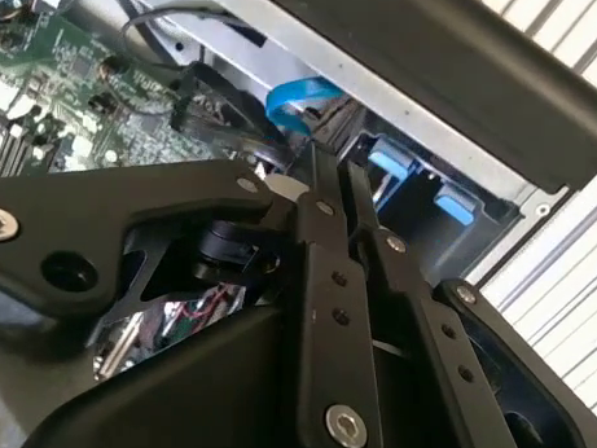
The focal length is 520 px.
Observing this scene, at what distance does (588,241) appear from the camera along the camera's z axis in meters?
0.353

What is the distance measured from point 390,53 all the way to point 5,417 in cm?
14.7

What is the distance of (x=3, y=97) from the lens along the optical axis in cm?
37.0

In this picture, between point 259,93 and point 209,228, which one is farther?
point 259,93

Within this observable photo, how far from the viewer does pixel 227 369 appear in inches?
2.97

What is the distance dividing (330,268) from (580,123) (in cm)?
12.3

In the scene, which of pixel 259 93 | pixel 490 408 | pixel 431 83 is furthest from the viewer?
pixel 259 93

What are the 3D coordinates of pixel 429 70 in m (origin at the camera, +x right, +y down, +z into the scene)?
(0.044, -0.051, 0.168)

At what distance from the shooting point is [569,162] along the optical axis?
0.173 metres

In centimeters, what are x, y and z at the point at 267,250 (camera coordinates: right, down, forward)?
(-0.7, 0.6, 11.5)

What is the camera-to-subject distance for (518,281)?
37.9cm

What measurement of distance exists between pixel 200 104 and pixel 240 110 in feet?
0.093

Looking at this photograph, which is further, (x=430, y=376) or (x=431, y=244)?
(x=431, y=244)

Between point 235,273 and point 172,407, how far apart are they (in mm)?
46

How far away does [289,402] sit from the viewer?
0.227 ft

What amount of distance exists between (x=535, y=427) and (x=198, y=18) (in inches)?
8.73

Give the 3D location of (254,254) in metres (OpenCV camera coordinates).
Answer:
(-0.010, 0.007, 0.113)

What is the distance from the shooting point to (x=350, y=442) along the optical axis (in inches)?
2.56

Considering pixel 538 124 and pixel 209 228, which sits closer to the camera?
pixel 209 228

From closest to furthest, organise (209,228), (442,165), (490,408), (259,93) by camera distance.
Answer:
1. (490,408)
2. (209,228)
3. (442,165)
4. (259,93)

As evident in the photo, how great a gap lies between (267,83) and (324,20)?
0.087 m

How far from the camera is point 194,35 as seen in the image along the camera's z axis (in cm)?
24.8

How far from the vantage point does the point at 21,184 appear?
8.0 centimetres
